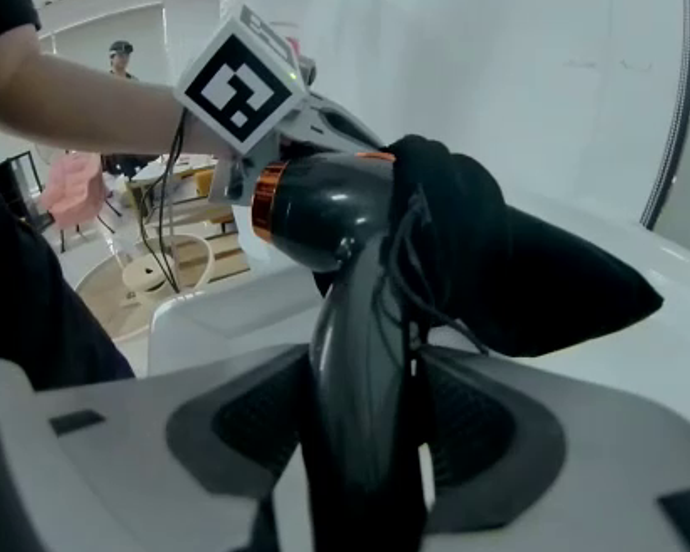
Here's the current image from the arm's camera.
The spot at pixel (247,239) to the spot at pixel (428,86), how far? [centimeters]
73.0
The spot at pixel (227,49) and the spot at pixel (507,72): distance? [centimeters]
41.5
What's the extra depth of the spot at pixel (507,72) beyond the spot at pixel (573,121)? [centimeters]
4.5
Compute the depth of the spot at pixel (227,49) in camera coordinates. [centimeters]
10.3
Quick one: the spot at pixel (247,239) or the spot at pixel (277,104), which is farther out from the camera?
spot at pixel (247,239)
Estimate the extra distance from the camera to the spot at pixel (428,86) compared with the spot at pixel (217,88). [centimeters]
29.8
